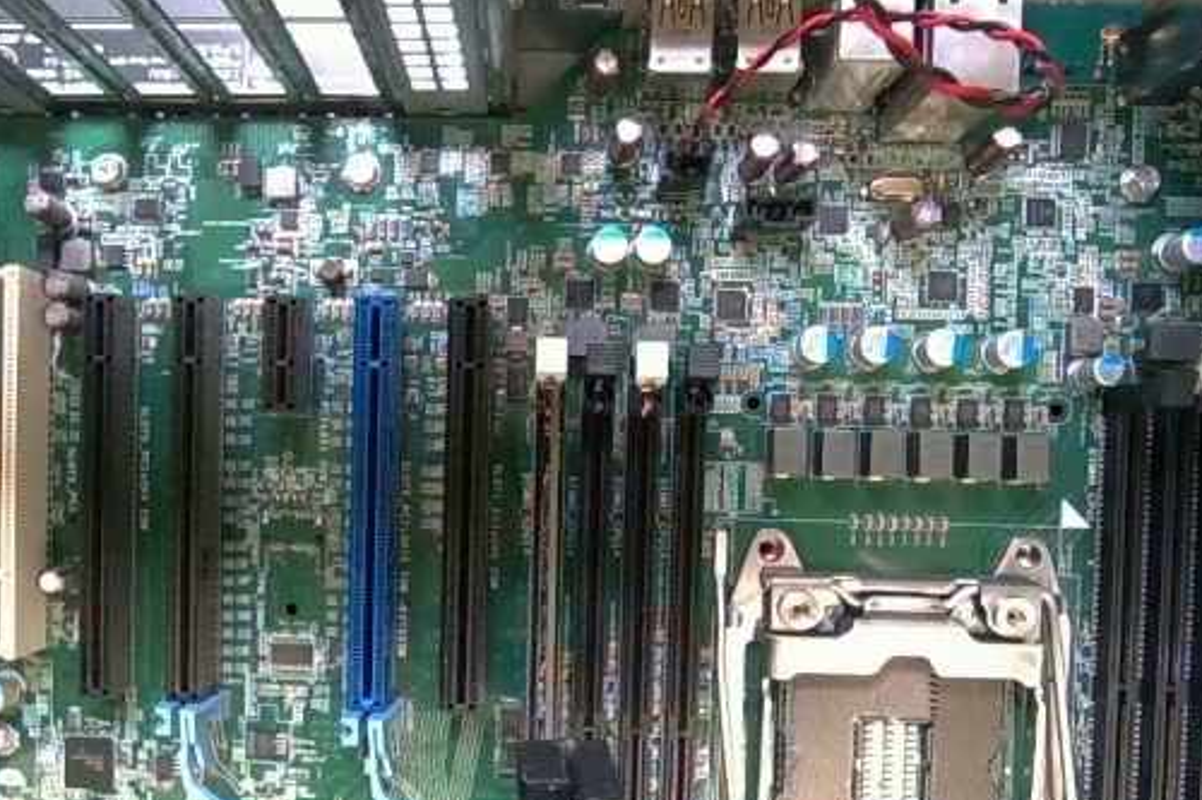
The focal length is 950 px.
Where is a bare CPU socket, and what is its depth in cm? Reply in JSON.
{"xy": [897, 733], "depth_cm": 20.7}
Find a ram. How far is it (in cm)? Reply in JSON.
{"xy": [551, 539], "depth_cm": 20.7}
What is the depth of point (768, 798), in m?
0.208
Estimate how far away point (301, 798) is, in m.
0.217
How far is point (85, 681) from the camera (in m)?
0.210
